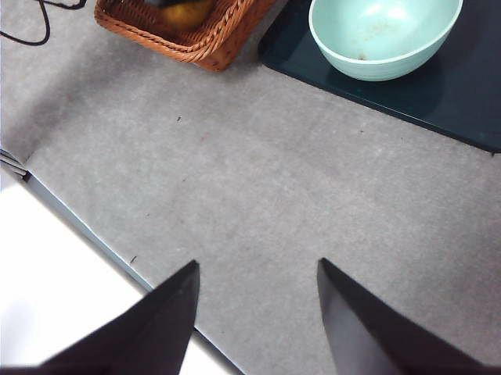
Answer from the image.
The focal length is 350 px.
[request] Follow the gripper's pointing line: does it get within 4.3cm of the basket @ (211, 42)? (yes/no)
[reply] No.
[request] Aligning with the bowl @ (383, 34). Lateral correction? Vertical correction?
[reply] 12.2cm right, 8.5cm up.
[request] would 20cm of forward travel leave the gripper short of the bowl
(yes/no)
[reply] Yes.
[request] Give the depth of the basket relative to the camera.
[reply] 33.4cm.
